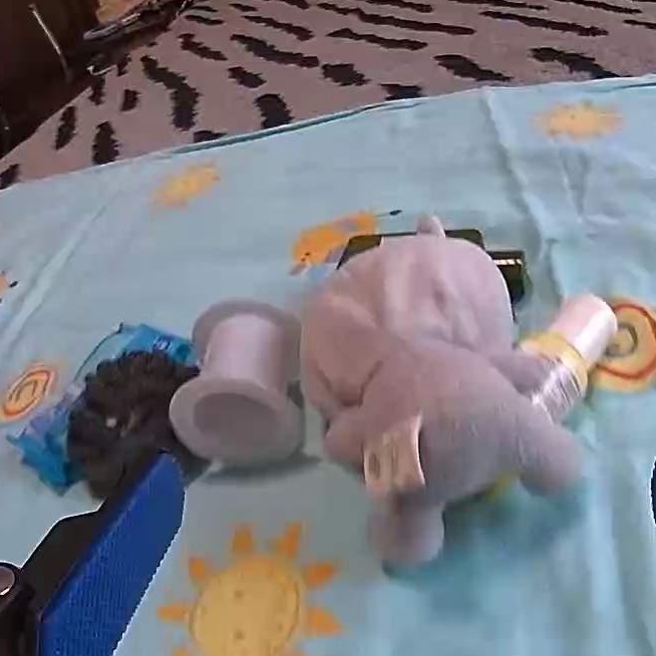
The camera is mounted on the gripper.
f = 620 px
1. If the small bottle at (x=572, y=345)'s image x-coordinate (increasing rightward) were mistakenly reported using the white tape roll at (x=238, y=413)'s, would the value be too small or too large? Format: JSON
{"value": "too small"}
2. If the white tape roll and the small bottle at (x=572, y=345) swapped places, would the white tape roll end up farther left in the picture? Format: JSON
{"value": "no"}
